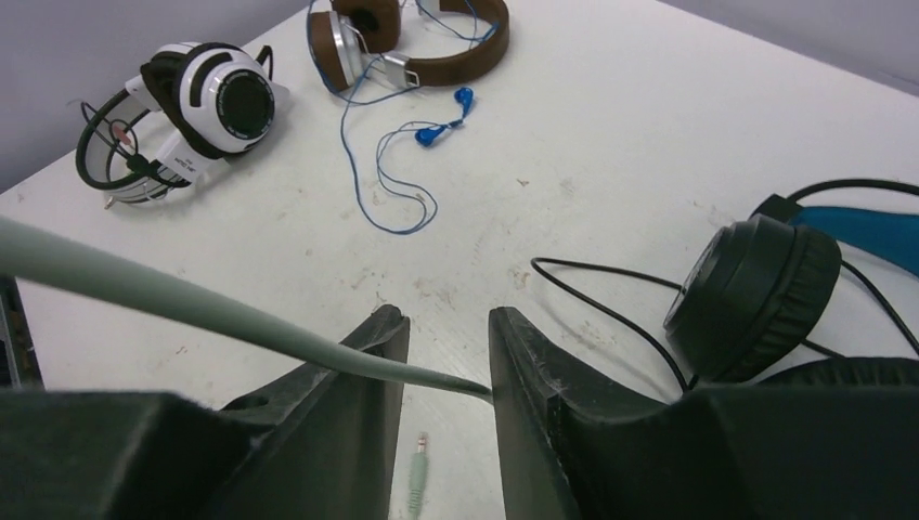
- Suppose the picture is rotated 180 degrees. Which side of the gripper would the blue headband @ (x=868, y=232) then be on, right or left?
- left
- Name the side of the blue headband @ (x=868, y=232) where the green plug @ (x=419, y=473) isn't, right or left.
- right
